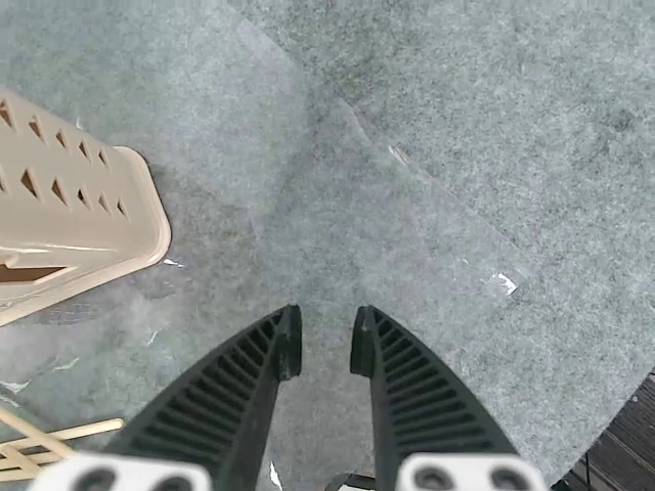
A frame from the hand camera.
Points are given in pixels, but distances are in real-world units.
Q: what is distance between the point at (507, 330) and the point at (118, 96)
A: roughly 27.2 centimeters
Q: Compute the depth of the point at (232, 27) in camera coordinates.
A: roughly 28.5 centimeters
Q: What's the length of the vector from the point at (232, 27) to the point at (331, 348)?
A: roughly 20.4 centimeters
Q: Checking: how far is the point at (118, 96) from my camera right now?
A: roughly 28.5 centimeters
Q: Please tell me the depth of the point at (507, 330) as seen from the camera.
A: roughly 26.5 centimeters
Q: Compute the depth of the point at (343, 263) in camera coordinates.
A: roughly 27.2 centimeters
